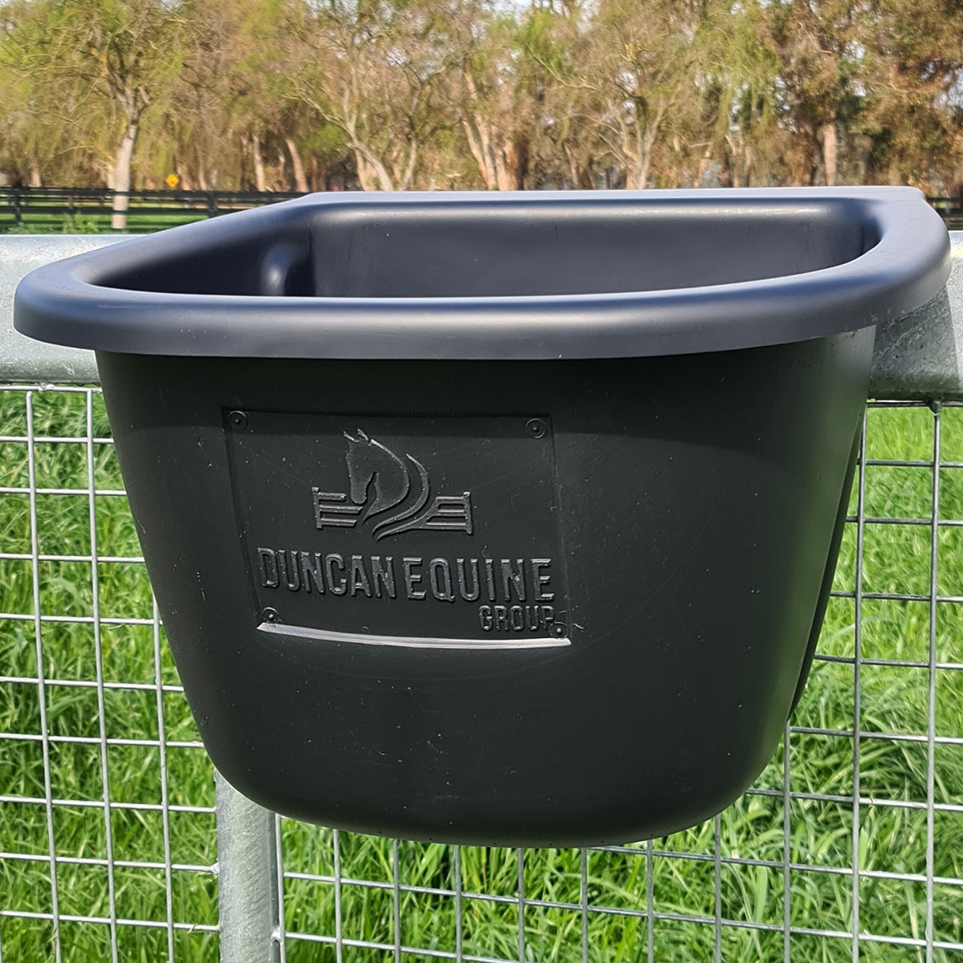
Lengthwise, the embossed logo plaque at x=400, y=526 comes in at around 15cm.
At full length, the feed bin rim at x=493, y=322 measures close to 39cm.
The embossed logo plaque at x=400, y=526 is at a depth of 87cm.
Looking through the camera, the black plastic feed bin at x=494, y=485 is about 86cm away.
